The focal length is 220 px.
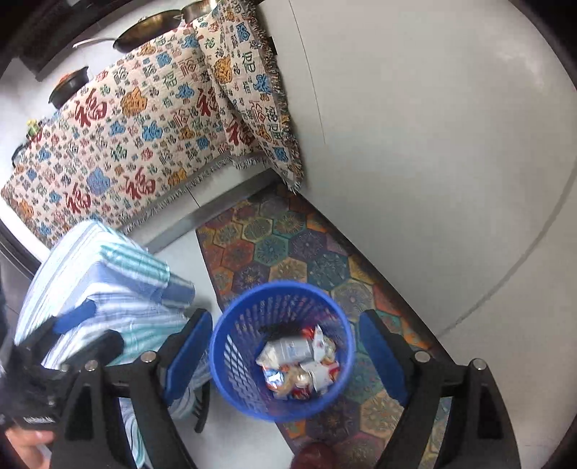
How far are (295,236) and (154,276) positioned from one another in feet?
1.65

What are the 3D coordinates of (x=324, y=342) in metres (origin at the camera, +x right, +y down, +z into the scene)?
(0.092, 0.217, 0.480)

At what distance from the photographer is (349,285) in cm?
64.3

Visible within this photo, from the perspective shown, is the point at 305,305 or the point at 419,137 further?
the point at 305,305

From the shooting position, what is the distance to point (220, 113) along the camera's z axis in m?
0.61

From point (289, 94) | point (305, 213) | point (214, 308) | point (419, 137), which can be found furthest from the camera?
point (305, 213)

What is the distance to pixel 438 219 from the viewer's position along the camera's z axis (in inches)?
10.18

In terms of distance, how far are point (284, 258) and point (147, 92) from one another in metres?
0.74

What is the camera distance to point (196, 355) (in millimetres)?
86

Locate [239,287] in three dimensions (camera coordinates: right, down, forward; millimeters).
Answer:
(-152, 129, 734)

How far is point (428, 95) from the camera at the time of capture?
0.16 metres

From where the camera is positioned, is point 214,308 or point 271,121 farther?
point 214,308

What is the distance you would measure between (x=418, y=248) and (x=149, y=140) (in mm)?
831

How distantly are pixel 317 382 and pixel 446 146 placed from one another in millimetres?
502

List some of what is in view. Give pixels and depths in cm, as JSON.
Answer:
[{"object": "patterned blanket", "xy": [144, 137], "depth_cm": 57.4}, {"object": "trash", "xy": [299, 364], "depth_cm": 47.6}]

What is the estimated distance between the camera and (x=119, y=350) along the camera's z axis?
102 millimetres

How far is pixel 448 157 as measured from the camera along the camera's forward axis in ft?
0.62

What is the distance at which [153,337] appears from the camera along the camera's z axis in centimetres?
36.7
